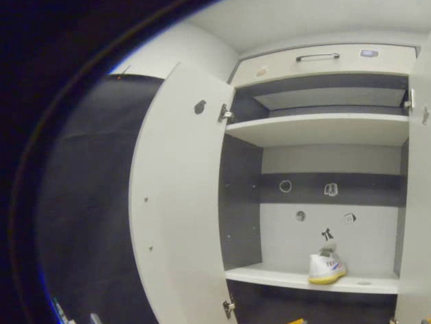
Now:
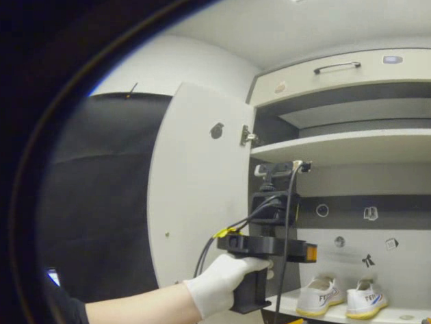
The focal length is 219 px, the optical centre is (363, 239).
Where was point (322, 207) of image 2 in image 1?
[285, 183]
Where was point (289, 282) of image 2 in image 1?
[251, 253]
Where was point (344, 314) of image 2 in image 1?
[306, 280]
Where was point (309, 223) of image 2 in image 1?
[272, 198]
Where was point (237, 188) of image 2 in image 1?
[210, 162]
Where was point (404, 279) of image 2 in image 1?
[360, 252]
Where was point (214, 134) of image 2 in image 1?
[197, 110]
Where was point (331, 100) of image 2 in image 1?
[305, 85]
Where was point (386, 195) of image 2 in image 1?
[346, 173]
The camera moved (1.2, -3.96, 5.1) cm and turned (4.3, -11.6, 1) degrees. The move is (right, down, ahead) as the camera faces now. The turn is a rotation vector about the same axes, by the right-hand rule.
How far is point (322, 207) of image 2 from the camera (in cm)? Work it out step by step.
In image 1: (285, 183)
Lens distortion: too large to triangulate
Depth ≈ 72.2 cm
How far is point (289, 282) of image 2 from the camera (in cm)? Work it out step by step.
In image 1: (251, 253)
Lens distortion: too large to triangulate
Depth ≈ 69.6 cm
